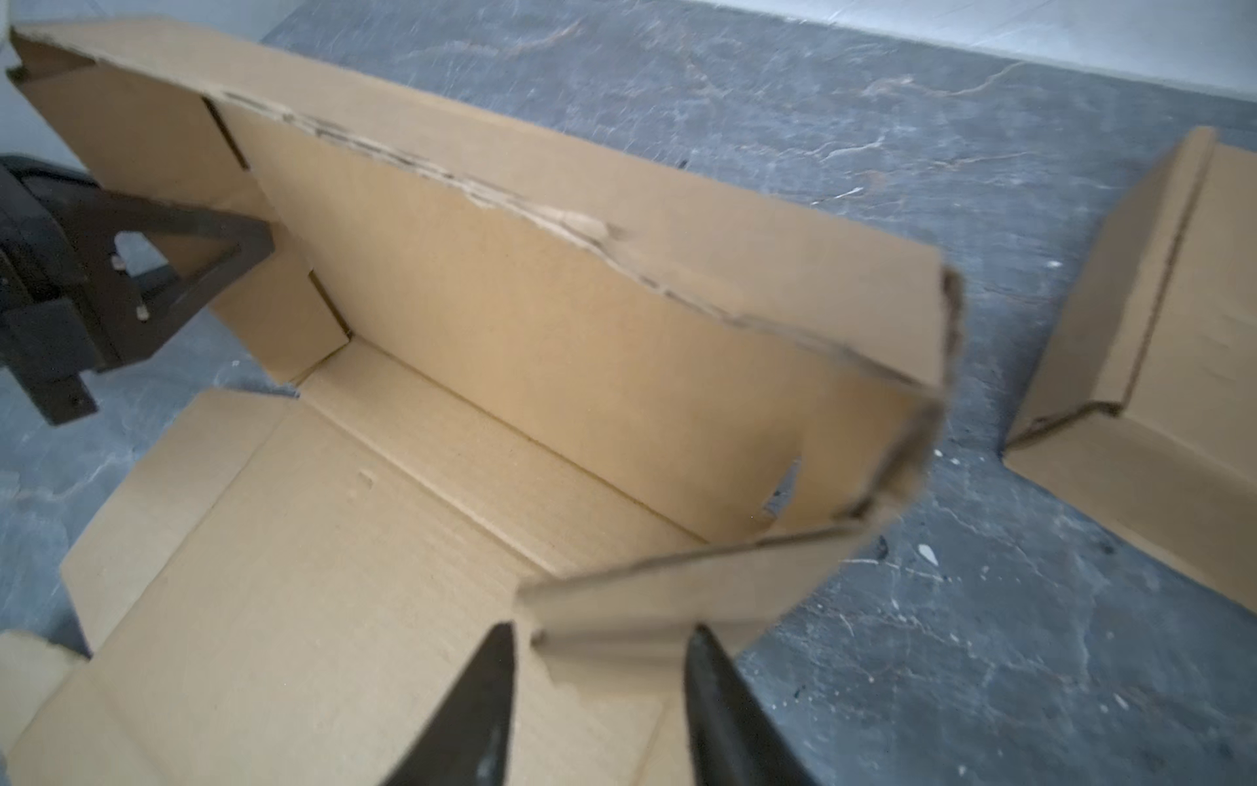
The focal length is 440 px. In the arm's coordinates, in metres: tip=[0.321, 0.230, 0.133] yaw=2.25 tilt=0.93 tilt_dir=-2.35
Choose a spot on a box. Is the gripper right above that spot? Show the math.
Box: at (573, 336)
Where the gripper would land: (634, 634)
Gap right in the image ≈ -0.013 m
Gap up in the image ≈ 0.093 m
Image right, in the arm's axes = (cos(yaw), sin(yaw)) = (cos(2.25), sin(2.25)) = (-0.628, 0.778)
Image up, in the arm's axes = (-sin(yaw), cos(yaw)) = (-0.778, -0.628)
Move = gap right × image right + gap up × image up = -0.013 × (-0.628, 0.778) + 0.093 × (-0.778, -0.628) = (-0.064, -0.069) m
Goal = tip + move = (0.321, 0.230) + (-0.064, -0.069) = (0.257, 0.161) m
Length of the move = √((-0.064)² + (-0.069)²) = 0.094 m
Lined up (within 0.02 m)? 0.094 ≥ 0.02, so no
